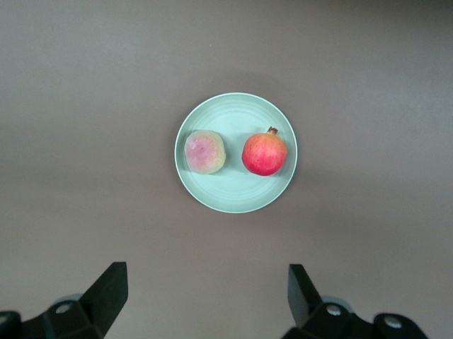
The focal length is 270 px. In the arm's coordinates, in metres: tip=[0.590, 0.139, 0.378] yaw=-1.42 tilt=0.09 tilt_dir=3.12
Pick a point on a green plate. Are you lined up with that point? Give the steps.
Green plate: pixel (238, 116)
Going straight down, the gripper lands at: (223, 166)
Error right in the picture ≈ 0.029 m
Error up in the picture ≈ 0.088 m
Picture right, in the arm's axes = (cos(yaw), sin(yaw)) = (cos(-1.42), sin(-1.42)) = (0.150, -0.989)
Picture up, in the arm's axes = (-sin(yaw), cos(yaw)) = (0.989, 0.150)
Move = error right × picture right + error up × picture up = 0.029 × (0.150, -0.989) + 0.088 × (0.989, 0.150) = (0.091, -0.015) m
Target = tip + move = (0.590, 0.139) + (0.091, -0.015) = (0.681, 0.124) m
Distance to move = √(0.091² + (-0.015)²) = 0.092 m
Lined up (within 0.02 m)? 0.092 ≥ 0.02, so no
